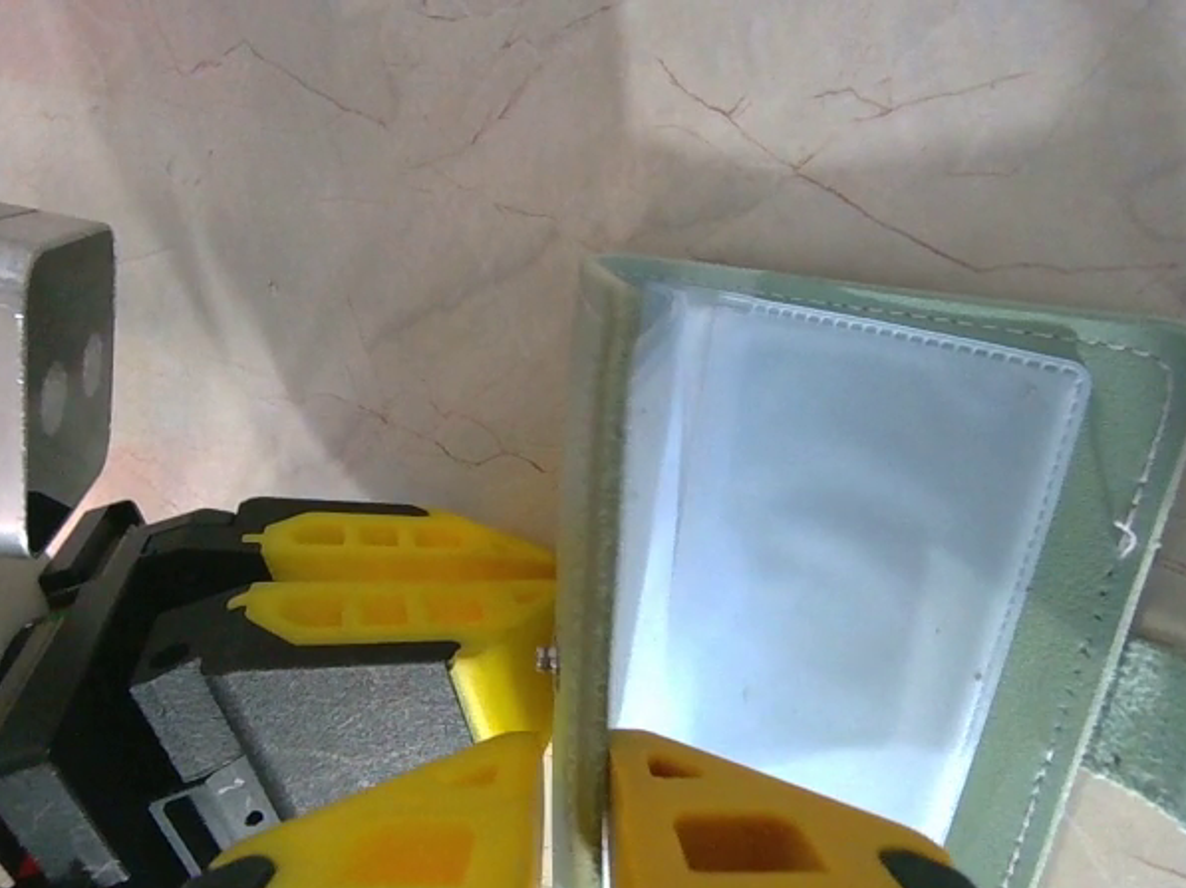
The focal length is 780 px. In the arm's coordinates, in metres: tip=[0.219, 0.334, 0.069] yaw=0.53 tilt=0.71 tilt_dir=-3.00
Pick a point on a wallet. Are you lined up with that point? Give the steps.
Wallet: at (861, 515)
Going straight down, the gripper lands at: (571, 774)
Offset right in the image ≈ 0.015 m
Offset up in the image ≈ 0.024 m
Image right, in the arm's axes = (cos(yaw), sin(yaw)) = (cos(0.53), sin(0.53)) = (0.863, 0.506)
Image up, in the arm's axes = (-sin(yaw), cos(yaw)) = (-0.506, 0.863)
Move = offset right × image right + offset up × image up = 0.015 × (0.863, 0.506) + 0.024 × (-0.506, 0.863) = (0.001, 0.028) m
Goal = tip + move = (0.219, 0.334) + (0.001, 0.028) = (0.220, 0.362) m
Distance to move = √(0.001² + 0.028²) = 0.028 m
Lined up (within 0.02 m)? 0.028 ≥ 0.02, so no
